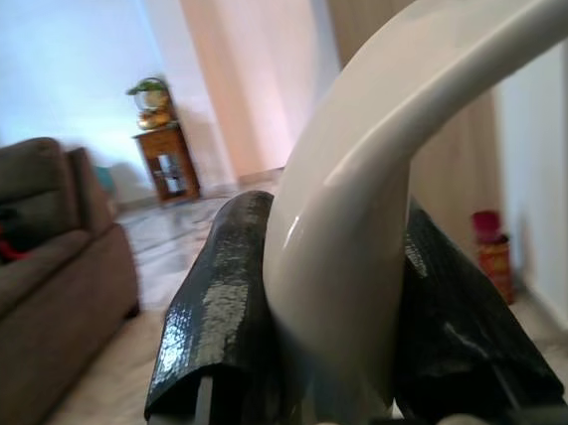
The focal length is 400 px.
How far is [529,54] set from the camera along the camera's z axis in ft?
0.22

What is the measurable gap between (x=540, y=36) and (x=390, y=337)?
5.4cm

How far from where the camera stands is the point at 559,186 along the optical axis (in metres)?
0.92

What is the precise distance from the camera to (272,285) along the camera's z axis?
0.06 metres

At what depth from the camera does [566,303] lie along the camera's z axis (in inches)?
40.36

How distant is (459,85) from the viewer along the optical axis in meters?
0.07

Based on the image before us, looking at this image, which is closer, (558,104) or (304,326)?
(304,326)

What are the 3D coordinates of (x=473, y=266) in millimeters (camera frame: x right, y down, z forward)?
(36, 10, 78)

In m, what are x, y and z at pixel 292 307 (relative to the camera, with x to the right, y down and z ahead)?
(0.001, 0.014, 0.059)

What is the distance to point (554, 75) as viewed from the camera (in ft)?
2.86

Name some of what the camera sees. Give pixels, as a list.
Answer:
- dustpan handle [372, 216]

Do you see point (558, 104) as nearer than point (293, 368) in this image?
No

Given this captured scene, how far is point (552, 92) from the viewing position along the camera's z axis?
888 millimetres

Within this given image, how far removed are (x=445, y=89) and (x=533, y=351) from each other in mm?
51

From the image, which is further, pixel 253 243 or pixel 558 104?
pixel 558 104

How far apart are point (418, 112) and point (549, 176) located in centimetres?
106.8

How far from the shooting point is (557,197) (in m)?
0.94
